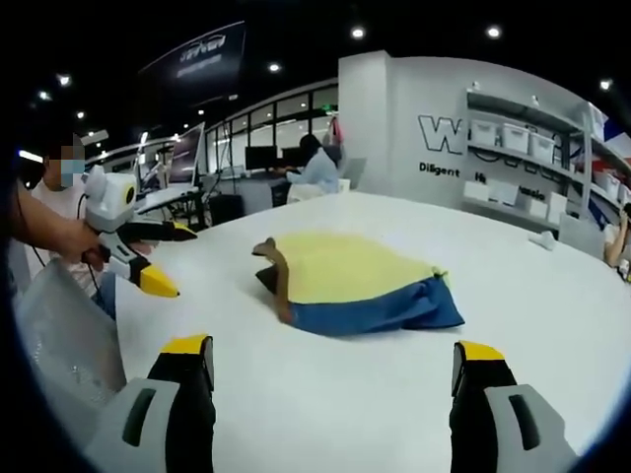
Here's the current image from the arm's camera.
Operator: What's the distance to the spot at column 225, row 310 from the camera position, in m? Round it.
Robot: The depth is 0.26m.
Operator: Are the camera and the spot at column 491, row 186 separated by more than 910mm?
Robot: yes
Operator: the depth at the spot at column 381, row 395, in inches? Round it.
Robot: Close to 6in.
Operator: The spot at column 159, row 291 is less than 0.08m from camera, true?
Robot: no
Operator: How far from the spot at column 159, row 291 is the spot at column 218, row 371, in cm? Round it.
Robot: 11cm or so.
